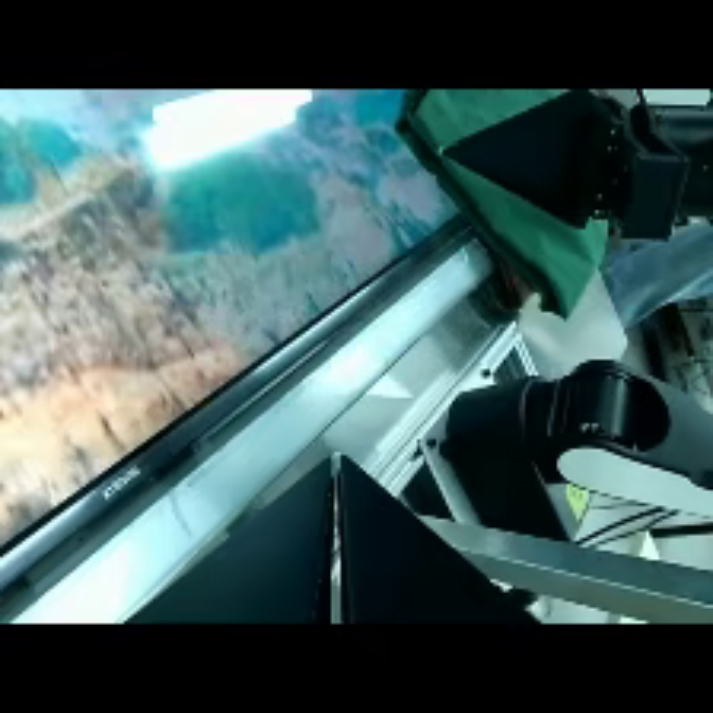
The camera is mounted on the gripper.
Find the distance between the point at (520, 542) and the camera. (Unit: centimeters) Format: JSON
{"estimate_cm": 41.5}
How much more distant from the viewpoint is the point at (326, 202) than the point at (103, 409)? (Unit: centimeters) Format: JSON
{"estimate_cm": 19.3}
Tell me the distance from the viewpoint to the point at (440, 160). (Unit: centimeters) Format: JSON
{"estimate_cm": 75.7}
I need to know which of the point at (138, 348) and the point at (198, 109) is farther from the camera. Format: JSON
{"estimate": "point at (198, 109)"}
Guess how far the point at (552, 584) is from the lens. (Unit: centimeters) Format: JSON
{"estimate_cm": 38.5}
